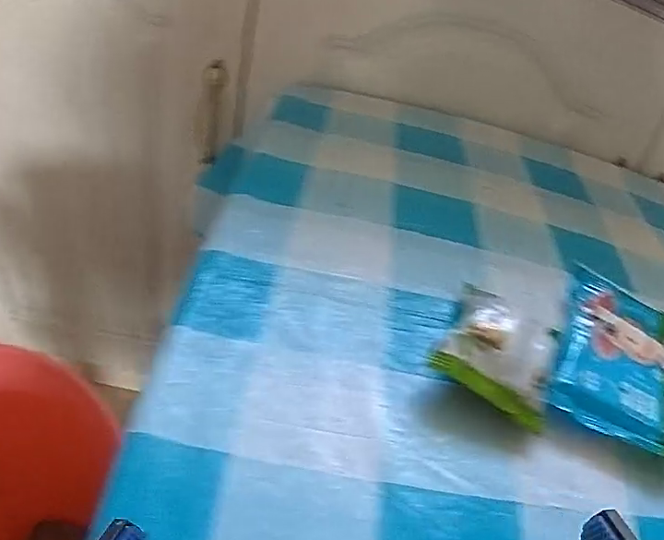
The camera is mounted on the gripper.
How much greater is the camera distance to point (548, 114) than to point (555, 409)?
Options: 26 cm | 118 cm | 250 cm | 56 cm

26 cm

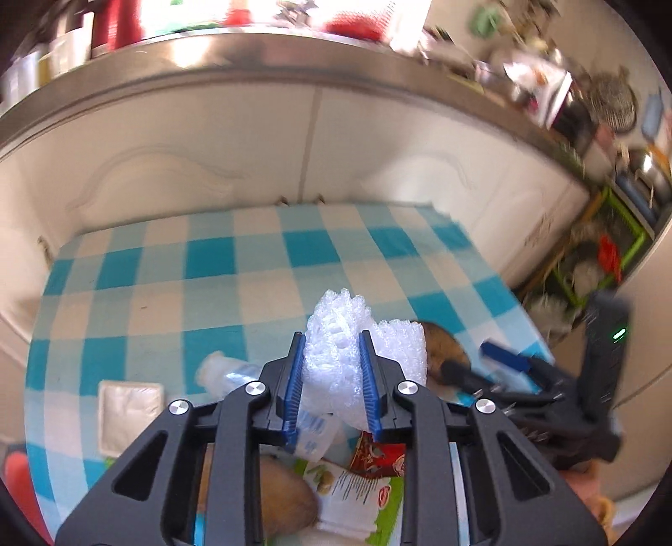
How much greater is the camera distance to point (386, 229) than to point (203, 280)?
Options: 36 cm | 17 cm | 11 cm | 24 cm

11 cm

